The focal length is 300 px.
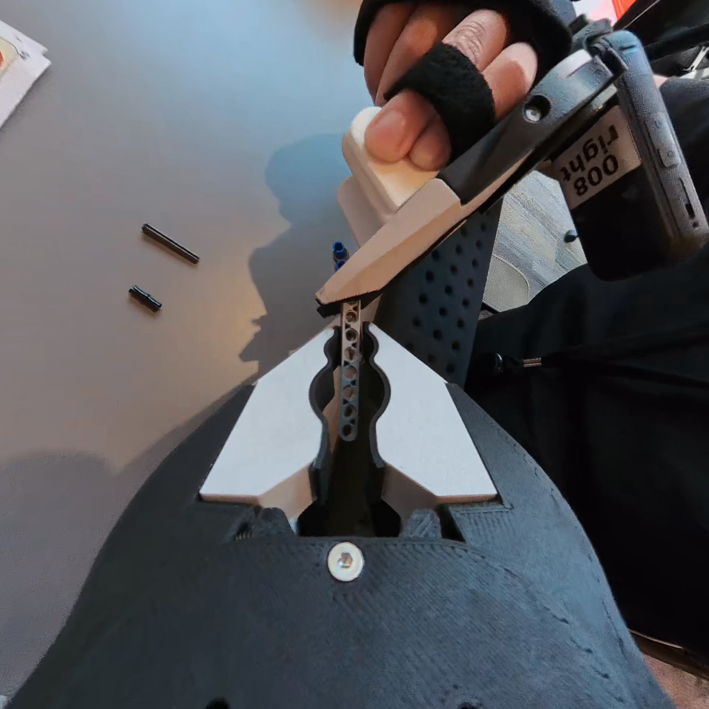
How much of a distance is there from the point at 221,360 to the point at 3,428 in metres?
0.097

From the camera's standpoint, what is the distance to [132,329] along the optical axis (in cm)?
16.4

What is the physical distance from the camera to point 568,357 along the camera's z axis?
266 millimetres

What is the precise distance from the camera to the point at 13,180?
0.476ft

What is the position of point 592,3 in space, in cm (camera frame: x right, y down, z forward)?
(176.1, -259.2, 219.7)

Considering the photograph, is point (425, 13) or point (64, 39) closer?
point (425, 13)

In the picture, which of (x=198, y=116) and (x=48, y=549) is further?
(x=198, y=116)

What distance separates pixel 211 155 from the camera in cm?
19.2

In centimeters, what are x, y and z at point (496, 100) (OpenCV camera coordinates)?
(5.4, -9.7, 11.3)

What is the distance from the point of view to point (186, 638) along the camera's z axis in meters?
0.042

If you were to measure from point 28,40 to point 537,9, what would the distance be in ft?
0.786

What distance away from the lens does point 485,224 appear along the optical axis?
0.955 feet

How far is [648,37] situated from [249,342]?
106.8 centimetres

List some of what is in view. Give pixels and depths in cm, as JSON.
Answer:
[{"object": "short black pin", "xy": [145, 298], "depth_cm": 16.3}, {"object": "grey table", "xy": [115, 153], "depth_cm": 16.6}, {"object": "black axle", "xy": [171, 243], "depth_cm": 17.2}]

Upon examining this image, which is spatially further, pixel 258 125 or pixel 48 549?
pixel 258 125

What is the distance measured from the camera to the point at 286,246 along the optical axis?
0.212m

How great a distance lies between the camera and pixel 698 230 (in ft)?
0.443

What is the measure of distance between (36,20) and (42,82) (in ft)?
0.110
